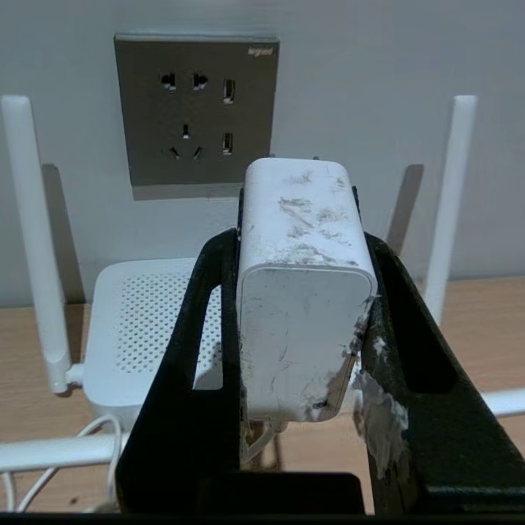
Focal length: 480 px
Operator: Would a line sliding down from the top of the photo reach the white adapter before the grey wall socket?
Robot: no
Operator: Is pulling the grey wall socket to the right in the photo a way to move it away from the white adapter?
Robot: no
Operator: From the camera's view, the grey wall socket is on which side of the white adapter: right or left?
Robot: left
